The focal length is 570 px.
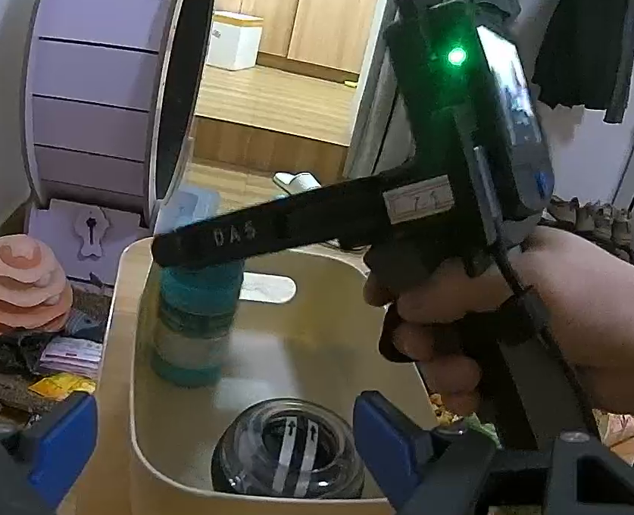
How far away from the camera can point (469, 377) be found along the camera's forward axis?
21.1 cm

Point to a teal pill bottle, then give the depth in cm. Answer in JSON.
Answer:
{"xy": [192, 324], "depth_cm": 30.2}

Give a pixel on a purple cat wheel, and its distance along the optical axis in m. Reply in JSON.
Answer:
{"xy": [113, 63], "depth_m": 0.933}

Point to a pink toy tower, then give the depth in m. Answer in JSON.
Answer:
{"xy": [14, 283], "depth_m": 0.895}

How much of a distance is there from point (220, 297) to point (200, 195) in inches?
61.44

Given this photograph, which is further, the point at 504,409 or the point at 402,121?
the point at 402,121

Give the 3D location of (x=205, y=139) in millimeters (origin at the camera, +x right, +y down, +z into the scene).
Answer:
(-418, -452, 2103)

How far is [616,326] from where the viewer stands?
0.193m

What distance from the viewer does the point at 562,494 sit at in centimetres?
7.4

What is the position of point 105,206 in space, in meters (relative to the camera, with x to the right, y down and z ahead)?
(-0.456, -0.114, 1.168)

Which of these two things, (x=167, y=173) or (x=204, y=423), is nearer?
(x=204, y=423)

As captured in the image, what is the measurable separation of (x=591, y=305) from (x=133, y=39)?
938mm

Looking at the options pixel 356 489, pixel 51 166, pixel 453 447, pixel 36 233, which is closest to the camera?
pixel 453 447

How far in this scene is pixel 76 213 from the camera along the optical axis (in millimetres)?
1160

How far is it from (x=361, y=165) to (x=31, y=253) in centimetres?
136.4

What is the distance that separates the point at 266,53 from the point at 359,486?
337.4cm

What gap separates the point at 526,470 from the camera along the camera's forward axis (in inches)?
3.70

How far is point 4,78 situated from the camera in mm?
1048

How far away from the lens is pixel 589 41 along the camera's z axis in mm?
1570

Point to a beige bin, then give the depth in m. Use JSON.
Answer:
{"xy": [173, 510], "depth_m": 0.189}

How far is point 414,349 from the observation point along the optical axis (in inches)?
8.79
